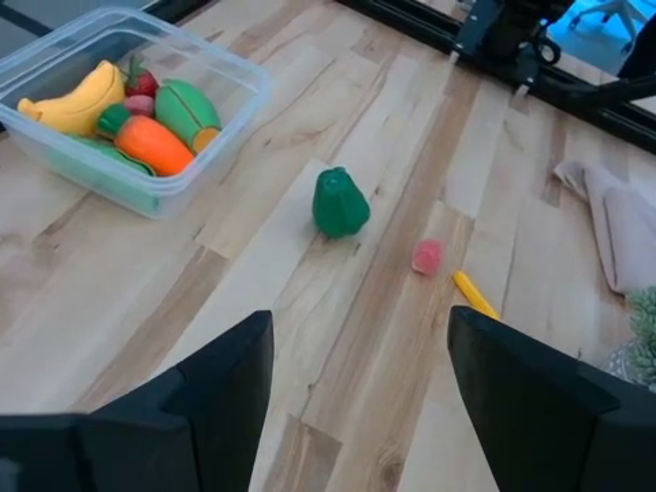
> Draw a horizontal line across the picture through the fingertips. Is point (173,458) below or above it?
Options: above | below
below
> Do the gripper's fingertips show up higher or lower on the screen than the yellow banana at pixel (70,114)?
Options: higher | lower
lower
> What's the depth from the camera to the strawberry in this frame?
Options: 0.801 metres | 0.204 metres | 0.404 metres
0.404 metres
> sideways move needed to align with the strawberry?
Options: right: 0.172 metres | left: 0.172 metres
left: 0.172 metres
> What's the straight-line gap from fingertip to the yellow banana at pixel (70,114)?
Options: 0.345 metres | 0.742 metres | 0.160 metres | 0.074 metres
0.345 metres
